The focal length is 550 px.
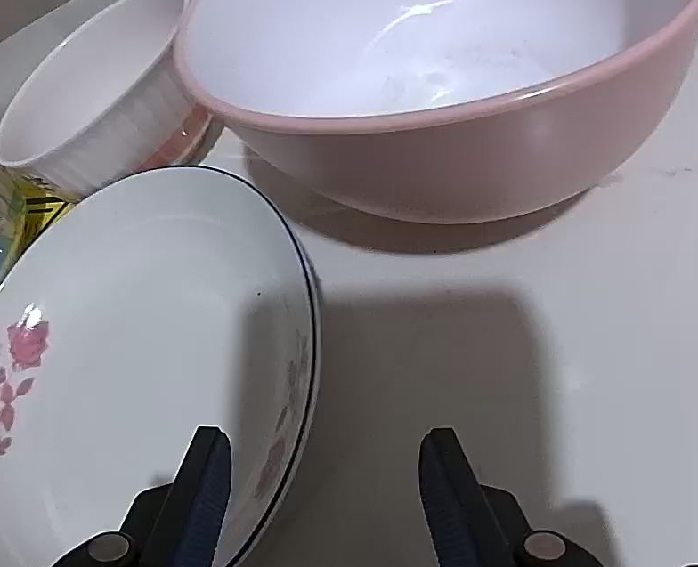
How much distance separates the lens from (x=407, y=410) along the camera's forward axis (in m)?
0.15

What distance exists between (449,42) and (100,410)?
0.20 m

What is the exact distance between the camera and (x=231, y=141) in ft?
0.80

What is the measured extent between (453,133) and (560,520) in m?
0.10

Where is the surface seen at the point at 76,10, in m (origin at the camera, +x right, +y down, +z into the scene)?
(-0.284, -0.293, 0.476)

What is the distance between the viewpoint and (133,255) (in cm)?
21.2

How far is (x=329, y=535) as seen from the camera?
0.14m

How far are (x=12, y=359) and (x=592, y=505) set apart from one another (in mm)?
226

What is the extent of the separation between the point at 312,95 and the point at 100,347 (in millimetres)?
130

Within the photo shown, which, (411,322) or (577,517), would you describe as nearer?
(577,517)

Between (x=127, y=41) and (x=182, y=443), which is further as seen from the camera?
(x=127, y=41)

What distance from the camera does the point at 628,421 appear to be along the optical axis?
0.13 m

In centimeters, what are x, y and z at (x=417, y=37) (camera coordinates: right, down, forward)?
(2.7, -9.6, 19.9)

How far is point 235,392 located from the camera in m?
0.17

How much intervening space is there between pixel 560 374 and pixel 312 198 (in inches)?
4.43

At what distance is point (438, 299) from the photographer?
0.17m

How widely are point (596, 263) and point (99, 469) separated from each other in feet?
0.59

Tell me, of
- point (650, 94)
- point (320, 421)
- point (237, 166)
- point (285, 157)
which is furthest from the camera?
point (237, 166)

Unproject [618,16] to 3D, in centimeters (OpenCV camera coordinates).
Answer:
(9.2, -9.1, 15.4)

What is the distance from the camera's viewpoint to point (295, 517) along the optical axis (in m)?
0.15

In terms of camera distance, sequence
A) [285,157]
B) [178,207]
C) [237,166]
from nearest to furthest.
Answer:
[285,157] → [178,207] → [237,166]

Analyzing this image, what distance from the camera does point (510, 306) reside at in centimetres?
15.6

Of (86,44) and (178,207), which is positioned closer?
(178,207)
